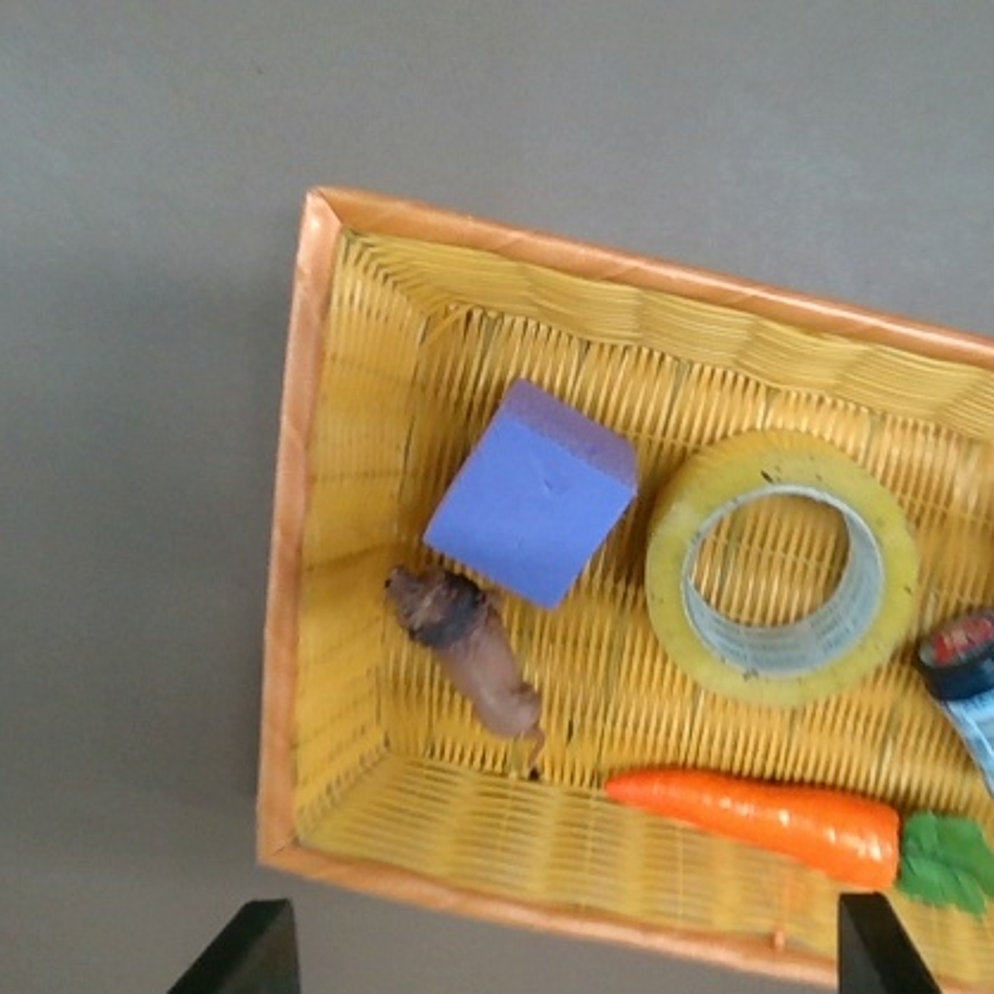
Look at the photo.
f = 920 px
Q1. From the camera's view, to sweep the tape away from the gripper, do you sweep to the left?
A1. No.

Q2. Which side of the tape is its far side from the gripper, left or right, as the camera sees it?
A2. Right.

